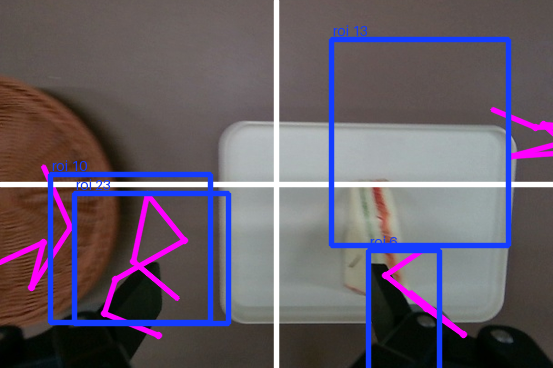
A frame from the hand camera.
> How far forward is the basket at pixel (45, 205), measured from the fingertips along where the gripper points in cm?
26.6 cm.
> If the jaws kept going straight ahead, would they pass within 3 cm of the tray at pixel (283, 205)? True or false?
False.
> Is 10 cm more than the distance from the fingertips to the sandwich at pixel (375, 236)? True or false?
False.
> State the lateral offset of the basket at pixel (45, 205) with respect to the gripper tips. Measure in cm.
29.2 cm left.
